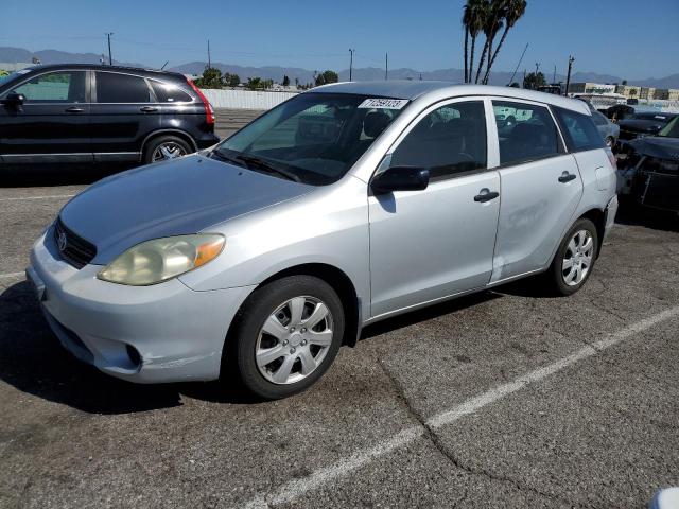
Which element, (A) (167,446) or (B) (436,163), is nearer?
(A) (167,446)

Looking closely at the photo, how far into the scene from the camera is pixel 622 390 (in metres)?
3.33

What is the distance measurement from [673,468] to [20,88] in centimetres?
820

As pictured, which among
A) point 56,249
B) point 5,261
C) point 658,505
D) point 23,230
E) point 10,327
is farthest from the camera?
point 23,230

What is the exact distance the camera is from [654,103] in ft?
183

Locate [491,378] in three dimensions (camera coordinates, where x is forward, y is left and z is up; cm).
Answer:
(339, -92, -75)

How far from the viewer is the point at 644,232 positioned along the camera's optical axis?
24.0ft

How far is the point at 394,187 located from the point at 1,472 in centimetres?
229

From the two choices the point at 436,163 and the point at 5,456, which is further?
the point at 436,163

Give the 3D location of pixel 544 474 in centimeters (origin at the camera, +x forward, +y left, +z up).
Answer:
(254, -93, -100)

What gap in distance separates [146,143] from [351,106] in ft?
17.4

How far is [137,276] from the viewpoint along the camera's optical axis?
2594mm

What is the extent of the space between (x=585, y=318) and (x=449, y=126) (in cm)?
193

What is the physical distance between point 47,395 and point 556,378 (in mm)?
2901

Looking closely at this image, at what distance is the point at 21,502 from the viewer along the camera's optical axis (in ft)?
7.29

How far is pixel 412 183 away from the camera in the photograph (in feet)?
10.1

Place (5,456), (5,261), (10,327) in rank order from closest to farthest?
1. (5,456)
2. (10,327)
3. (5,261)

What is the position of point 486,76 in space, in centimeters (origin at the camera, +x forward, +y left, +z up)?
(4116, -1079, 1305)

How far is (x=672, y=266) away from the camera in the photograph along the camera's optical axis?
19.3 ft

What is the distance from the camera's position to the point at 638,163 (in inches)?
300

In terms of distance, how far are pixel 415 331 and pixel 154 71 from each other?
6.40m

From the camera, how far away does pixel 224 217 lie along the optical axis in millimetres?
2773

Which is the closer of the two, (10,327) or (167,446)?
(167,446)
